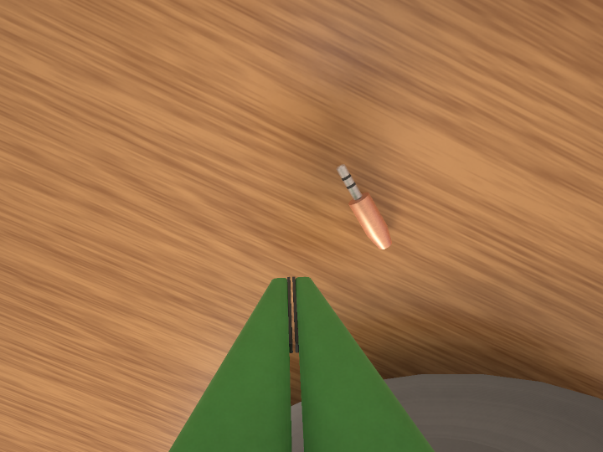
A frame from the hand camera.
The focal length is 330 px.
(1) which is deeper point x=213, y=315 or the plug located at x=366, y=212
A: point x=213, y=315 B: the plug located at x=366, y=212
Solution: A
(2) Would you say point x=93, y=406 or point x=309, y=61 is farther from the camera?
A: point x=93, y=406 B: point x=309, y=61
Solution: A
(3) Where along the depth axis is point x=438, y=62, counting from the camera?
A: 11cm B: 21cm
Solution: A
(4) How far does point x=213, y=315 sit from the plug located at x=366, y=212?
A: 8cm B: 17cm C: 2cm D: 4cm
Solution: A
